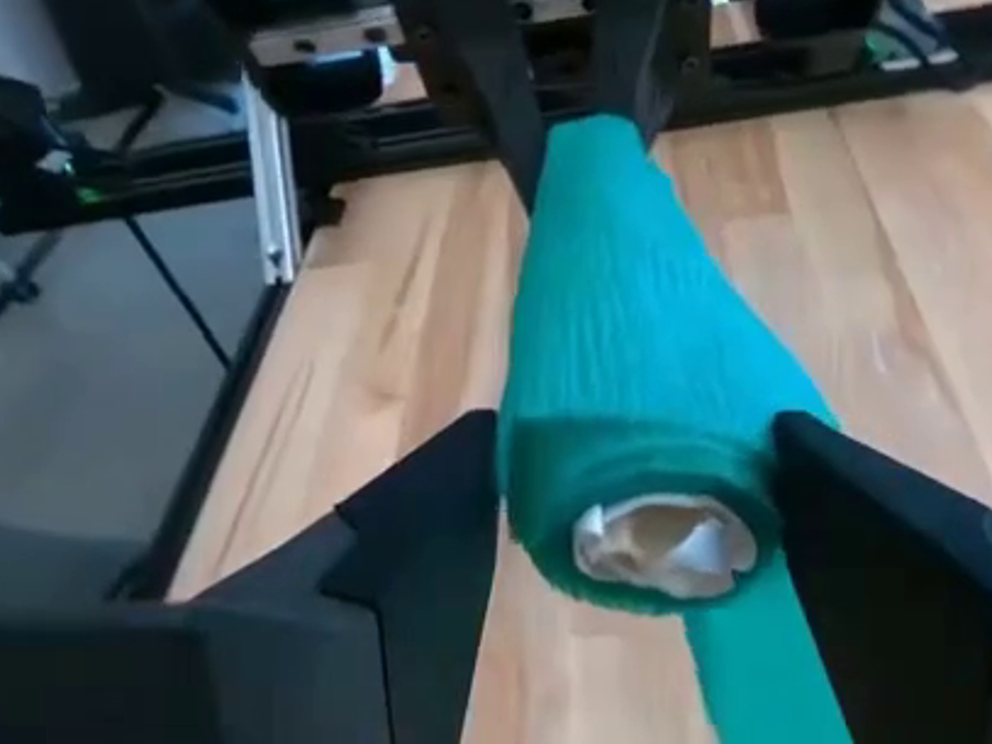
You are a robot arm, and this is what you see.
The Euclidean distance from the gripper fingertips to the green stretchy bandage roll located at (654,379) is 1.1 cm.
